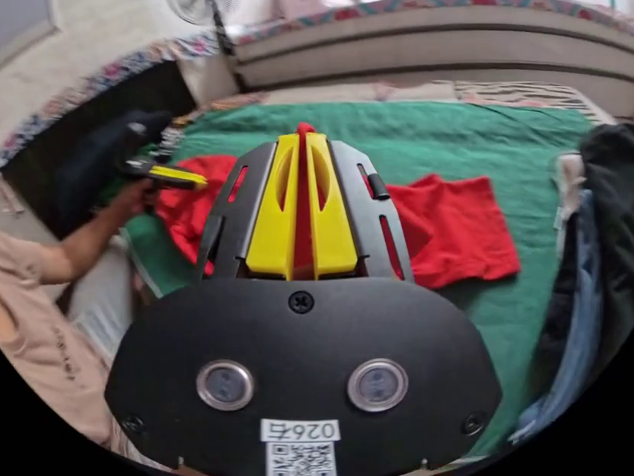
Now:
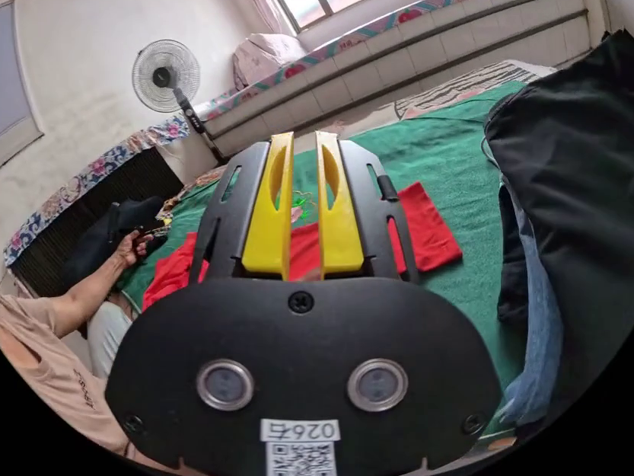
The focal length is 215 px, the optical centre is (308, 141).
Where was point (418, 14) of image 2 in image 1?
[493, 3]
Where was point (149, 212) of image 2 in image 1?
[156, 127]
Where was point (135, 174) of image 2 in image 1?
[150, 84]
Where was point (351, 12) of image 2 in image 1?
out of view
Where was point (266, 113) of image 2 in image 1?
[303, 52]
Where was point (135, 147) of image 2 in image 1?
[155, 56]
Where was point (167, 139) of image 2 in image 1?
[190, 54]
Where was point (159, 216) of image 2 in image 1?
[166, 133]
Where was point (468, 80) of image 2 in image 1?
[532, 89]
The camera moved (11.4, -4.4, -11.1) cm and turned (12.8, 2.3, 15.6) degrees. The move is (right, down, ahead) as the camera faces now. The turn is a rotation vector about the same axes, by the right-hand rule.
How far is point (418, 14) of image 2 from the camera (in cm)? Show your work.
In image 1: (493, 3)
Lens distortion: too large to triangulate
Depth by eye ≈ 122.7 cm
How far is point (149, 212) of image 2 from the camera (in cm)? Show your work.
In image 1: (156, 127)
Lens distortion: too large to triangulate
Depth by eye ≈ 92.7 cm
